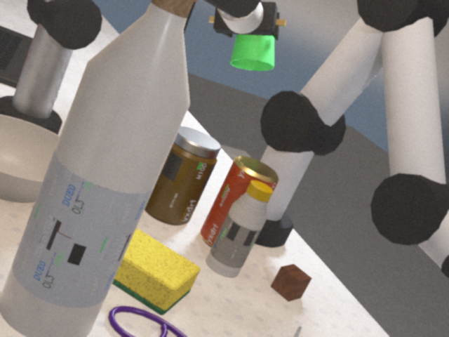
Q1. I want to know how far the block at pixel (290, 282) is from the camera. Tell me briefly.
A1. Maybe 79.5 centimetres.

Q2. Tell me the distance between the camera and the sponge at pixel (155, 274). Tell me briefly.
A2. Looks like 64.9 centimetres.

Q3. How far is the bottle at pixel (239, 231) from me, looking through this camera? Tell me briefly.
A3. The camera is 76.5 centimetres from the bottle at pixel (239, 231).

Q4. is the point at (169, 36) more distant from the lens than the point at (400, 214)
(yes/no)
A4. No.

